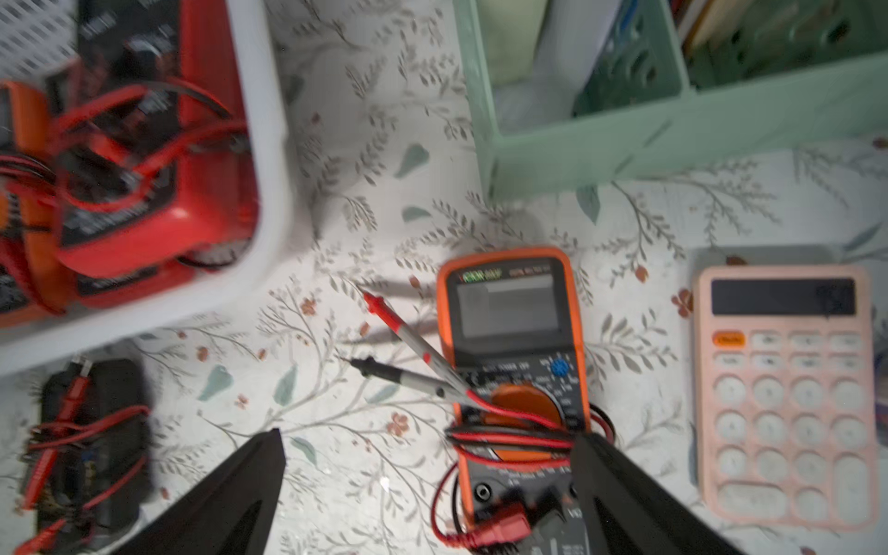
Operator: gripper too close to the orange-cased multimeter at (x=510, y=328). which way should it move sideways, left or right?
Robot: left
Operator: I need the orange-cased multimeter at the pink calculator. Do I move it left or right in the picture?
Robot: right
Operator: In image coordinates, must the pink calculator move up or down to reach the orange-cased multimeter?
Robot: up
